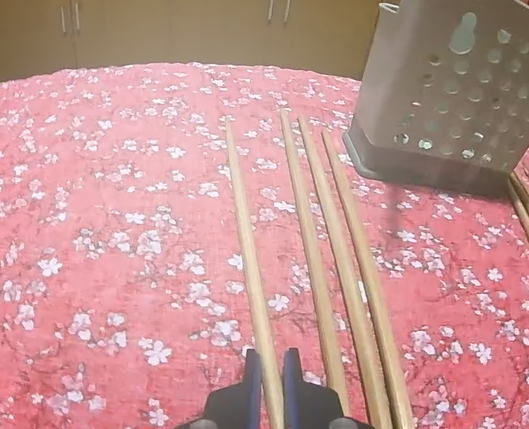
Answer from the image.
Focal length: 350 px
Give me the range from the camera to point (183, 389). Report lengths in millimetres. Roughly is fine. about 113 millimetres
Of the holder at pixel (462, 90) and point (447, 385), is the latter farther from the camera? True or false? false
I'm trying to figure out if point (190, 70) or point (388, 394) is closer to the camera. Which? point (388, 394)
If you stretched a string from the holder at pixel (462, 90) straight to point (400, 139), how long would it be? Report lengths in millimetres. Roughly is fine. about 52 millimetres
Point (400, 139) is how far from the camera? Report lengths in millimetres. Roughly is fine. about 203 millimetres
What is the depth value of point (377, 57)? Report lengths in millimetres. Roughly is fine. about 194 millimetres
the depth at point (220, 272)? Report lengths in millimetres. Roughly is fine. about 153 millimetres
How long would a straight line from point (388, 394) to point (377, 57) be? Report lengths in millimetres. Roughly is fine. about 185 millimetres
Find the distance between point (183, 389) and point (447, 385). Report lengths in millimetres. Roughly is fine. about 108 millimetres
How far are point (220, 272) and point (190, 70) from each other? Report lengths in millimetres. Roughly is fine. about 242 millimetres
